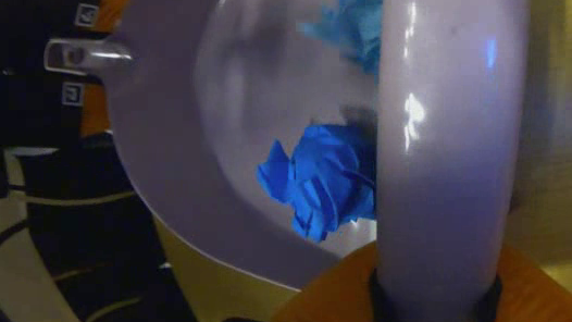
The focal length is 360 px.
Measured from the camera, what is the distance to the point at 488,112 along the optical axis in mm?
71

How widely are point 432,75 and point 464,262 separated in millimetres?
59

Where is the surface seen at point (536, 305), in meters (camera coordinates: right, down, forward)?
(0.066, 0.053, 0.076)

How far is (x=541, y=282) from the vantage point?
0.085m

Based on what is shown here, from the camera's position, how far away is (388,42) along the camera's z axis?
83mm

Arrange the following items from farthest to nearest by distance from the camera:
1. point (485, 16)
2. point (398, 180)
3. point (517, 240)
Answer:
1. point (517, 240)
2. point (398, 180)
3. point (485, 16)

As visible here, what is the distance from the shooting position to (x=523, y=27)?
0.214 feet

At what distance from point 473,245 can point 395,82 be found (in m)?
0.055

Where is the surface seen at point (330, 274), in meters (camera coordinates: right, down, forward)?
(0.012, 0.045, 0.118)

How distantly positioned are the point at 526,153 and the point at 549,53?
0.159 ft

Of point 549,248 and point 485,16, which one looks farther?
point 549,248

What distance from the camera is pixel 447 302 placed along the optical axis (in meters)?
0.091

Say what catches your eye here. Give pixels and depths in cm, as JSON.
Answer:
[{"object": "broom", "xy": [448, 112], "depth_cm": 7.4}]

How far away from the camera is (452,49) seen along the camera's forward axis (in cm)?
6.9

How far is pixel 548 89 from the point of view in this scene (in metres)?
0.103

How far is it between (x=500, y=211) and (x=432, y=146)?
31 millimetres

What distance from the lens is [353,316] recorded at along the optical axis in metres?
0.093
